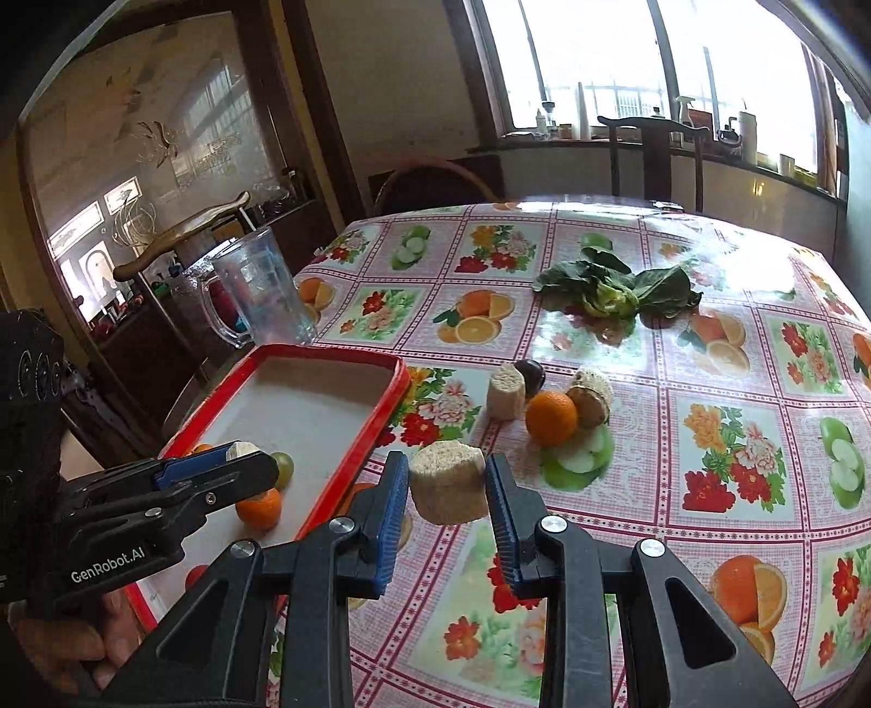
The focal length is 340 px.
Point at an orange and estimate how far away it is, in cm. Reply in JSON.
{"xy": [551, 414], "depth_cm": 19.9}
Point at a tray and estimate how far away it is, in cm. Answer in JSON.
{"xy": [316, 404], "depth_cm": 29.3}
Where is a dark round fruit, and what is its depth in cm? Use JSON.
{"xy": [531, 370], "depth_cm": 23.5}
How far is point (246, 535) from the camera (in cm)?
19.9
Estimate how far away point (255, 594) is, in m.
0.06
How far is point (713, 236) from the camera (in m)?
0.31
